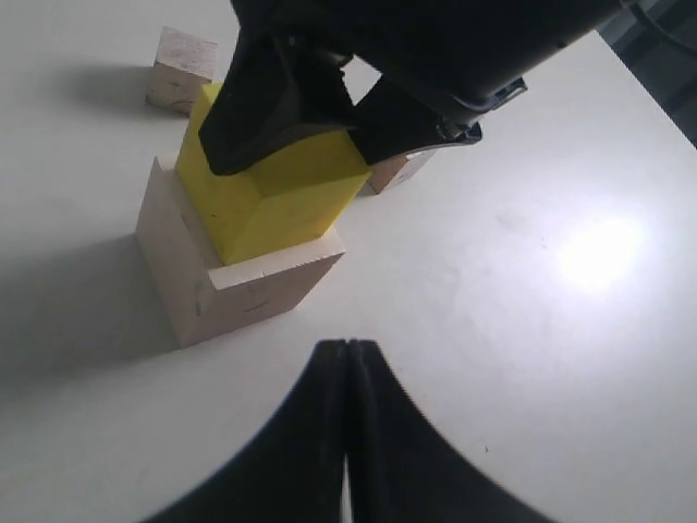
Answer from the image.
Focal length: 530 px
**Question:** how long the smallest pale cube located at (185,60) is? Use a full sentence.
**Answer:** The estimate for the length of the smallest pale cube located at (185,60) is 5.4 centimetres.

**Question:** How far is the yellow cube located at (277,206) to the smallest pale cube located at (185,60)? Use a full sentence.
**Answer:** The vector from the yellow cube located at (277,206) to the smallest pale cube located at (185,60) has a length of 19.6 centimetres.

